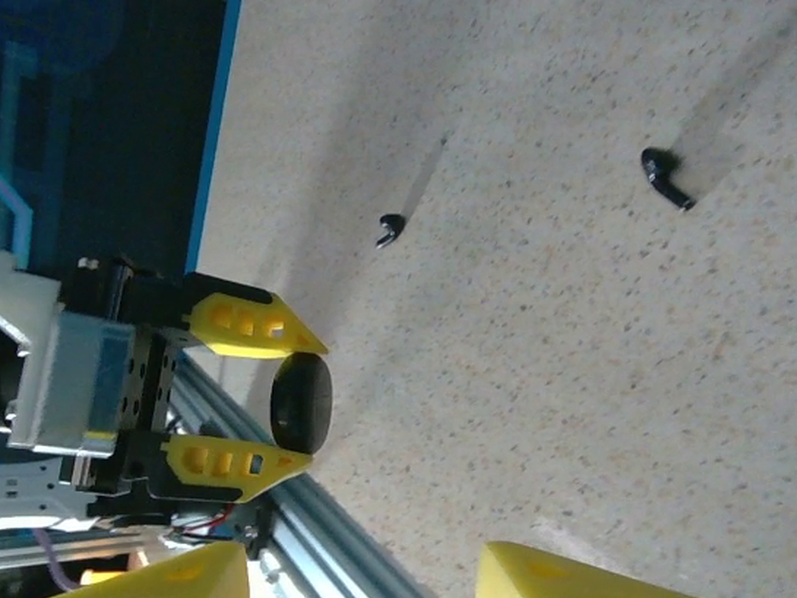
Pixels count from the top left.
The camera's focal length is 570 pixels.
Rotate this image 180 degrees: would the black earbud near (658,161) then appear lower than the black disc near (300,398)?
yes
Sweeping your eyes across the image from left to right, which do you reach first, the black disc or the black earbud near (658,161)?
the black disc
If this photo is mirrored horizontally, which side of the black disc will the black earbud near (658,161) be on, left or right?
left
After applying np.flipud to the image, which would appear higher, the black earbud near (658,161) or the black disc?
the black disc
